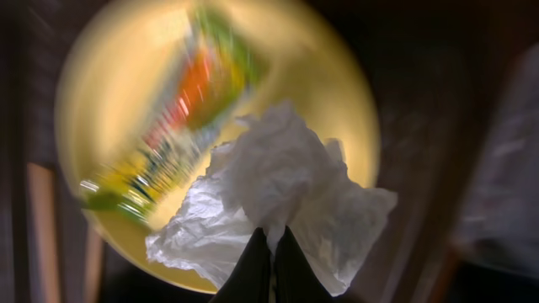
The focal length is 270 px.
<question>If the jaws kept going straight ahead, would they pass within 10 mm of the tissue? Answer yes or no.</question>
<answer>No.</answer>
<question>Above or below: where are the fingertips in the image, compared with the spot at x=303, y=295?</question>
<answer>Above.</answer>
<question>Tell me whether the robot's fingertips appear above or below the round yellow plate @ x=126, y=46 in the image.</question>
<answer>Below.</answer>
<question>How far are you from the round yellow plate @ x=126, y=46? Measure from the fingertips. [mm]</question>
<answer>136 mm.</answer>
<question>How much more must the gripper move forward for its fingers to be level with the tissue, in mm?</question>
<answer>11 mm.</answer>
